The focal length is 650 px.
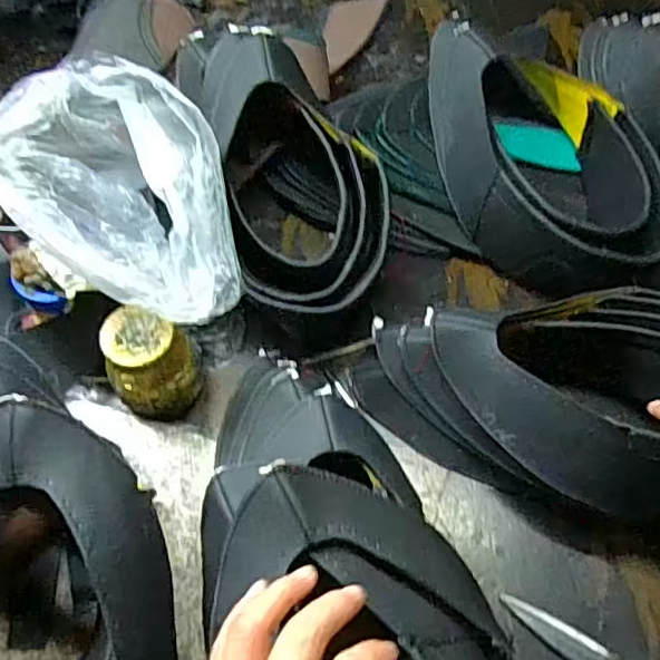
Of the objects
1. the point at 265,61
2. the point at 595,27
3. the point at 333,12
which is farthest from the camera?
the point at 333,12

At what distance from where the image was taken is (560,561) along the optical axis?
479mm

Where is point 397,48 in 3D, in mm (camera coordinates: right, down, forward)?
(82, -342, 792)

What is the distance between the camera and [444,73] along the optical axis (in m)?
0.640

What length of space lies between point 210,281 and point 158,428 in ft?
0.424

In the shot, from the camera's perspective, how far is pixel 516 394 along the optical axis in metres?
0.457

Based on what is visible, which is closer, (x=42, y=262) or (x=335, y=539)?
(x=335, y=539)

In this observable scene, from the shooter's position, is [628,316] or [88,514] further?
[628,316]

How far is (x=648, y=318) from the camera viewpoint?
18.97 inches

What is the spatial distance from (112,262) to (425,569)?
298 millimetres

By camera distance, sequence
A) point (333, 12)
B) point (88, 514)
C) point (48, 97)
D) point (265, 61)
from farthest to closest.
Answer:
1. point (333, 12)
2. point (265, 61)
3. point (48, 97)
4. point (88, 514)

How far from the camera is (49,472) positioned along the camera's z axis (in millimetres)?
375

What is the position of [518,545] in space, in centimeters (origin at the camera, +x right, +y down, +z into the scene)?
(14.1, 16.1, 48.6)

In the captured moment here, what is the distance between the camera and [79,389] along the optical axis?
0.563 metres

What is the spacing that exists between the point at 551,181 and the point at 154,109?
0.392 m

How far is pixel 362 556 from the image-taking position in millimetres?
381

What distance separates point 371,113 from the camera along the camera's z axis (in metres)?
0.649

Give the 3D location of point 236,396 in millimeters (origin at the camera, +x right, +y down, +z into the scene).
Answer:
(-75, 53, 524)

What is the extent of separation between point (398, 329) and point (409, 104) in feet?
0.882

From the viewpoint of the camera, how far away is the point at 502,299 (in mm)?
600

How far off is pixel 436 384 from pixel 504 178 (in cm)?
19.0
